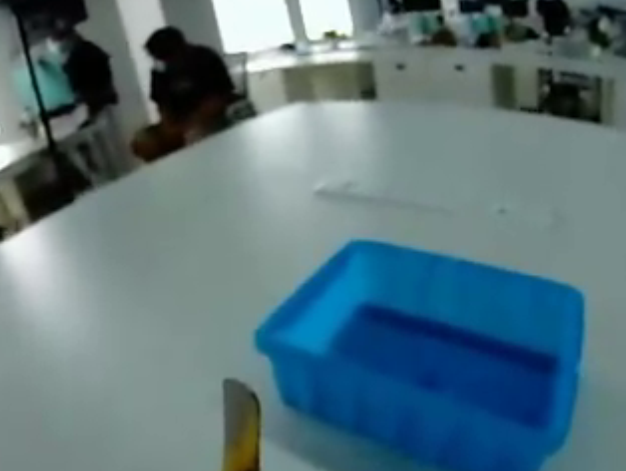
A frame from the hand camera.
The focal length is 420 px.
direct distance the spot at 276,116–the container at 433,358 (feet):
2.9
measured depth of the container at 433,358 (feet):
0.9
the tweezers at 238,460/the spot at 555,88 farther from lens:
spot at 555,88
